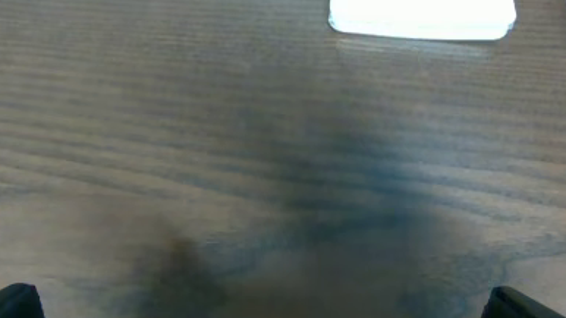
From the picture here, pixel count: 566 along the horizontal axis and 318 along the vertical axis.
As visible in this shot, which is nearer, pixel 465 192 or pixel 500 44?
pixel 465 192

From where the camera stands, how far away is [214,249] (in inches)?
7.10

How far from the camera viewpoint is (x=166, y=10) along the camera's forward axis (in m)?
0.229

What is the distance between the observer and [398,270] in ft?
0.579

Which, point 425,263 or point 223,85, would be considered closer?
point 425,263

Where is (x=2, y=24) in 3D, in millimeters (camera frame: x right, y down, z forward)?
(-141, -68, 228)

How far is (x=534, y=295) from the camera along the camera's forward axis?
0.173 m

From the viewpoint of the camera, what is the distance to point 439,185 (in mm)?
190

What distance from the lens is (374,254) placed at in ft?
0.588

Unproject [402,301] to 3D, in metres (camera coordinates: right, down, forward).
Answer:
(0.042, 0.050, 0.172)

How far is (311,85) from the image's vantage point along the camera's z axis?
0.210 m

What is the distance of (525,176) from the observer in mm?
192

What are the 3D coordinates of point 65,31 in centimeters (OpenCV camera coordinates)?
(-10.7, -6.2, 22.5)

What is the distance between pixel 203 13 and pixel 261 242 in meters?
0.117

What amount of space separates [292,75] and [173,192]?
7.4 cm

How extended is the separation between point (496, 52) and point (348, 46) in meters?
0.066

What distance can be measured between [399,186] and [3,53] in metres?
0.193

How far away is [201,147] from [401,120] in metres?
0.084

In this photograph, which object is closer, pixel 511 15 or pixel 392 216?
pixel 392 216

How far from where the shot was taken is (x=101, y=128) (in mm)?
203

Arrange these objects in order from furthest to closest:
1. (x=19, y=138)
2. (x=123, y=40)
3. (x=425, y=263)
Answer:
(x=123, y=40) > (x=19, y=138) > (x=425, y=263)

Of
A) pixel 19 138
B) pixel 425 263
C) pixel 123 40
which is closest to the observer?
pixel 425 263

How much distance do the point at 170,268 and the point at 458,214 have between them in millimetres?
111
